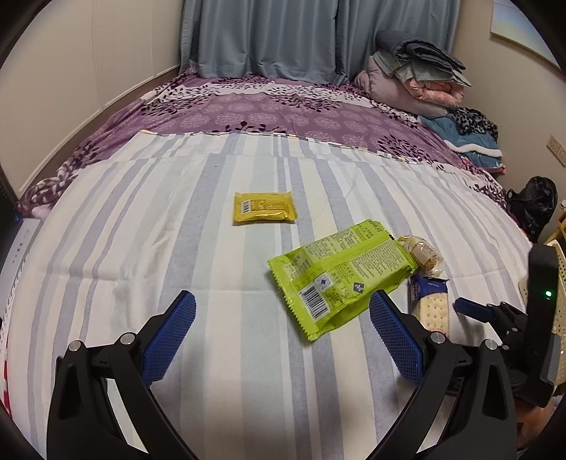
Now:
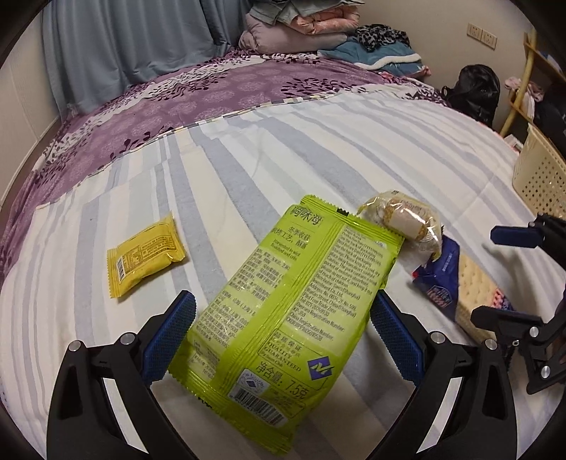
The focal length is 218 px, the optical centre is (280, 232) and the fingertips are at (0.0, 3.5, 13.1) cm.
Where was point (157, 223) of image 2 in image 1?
[279, 193]
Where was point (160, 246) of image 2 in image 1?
[281, 207]
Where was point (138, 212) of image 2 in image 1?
[260, 180]
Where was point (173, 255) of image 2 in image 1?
[287, 215]
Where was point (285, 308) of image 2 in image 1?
[352, 256]
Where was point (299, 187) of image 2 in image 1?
[371, 215]
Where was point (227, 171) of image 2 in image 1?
[330, 185]
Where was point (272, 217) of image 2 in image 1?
[350, 223]
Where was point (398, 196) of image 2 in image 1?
[423, 241]
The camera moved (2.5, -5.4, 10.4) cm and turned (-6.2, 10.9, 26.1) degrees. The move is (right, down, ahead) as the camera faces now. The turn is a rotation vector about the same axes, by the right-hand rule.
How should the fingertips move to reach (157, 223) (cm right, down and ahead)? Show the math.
Match in image 1: (279, 193)
Lens distortion: too large to triangulate
Estimated depth: about 16.4 cm
Right of the camera: about -10.5 cm
Down from the camera: about -0.8 cm
Offset = (right, down, depth) - fingertips = (-10.5, -0.8, 16.4) - (0.0, 3.5, 13.1) = (-10.5, -4.3, 3.3) cm
Between the fingers? no
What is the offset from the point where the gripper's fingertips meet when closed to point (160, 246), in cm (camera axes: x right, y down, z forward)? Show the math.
Match in image 1: (281, 207)
Lens distortion: too large to triangulate
Estimated depth: about 14.8 cm
Right of the camera: about -9.1 cm
Down from the camera: about 1.1 cm
Offset = (right, down, depth) - fingertips = (-9.1, 1.1, 14.8) - (0.0, 3.5, 13.1) = (-9.1, -2.4, 1.7) cm
Between the fingers? no
